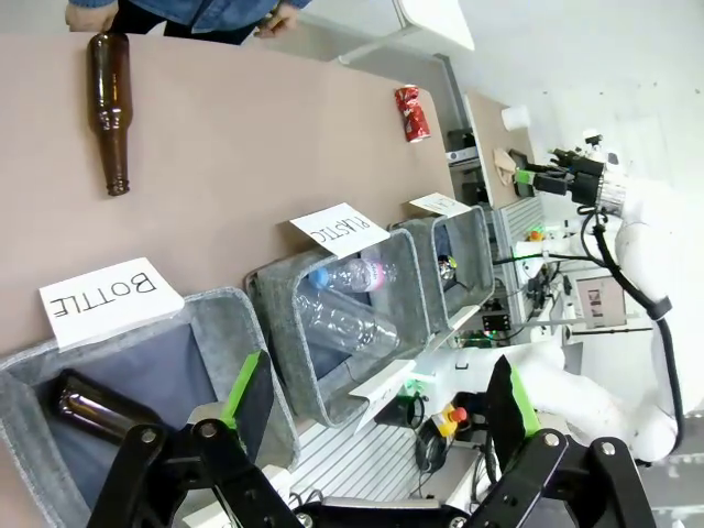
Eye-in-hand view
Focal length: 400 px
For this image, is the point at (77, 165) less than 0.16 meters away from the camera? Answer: no
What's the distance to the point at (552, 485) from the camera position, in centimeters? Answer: 8.8 centimeters
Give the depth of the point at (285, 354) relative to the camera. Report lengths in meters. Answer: 0.496 meters
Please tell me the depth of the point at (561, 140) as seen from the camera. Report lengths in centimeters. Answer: 290.3 centimeters
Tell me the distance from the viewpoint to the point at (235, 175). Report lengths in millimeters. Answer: 528 millimeters
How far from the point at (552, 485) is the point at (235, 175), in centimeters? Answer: 52.6 centimeters
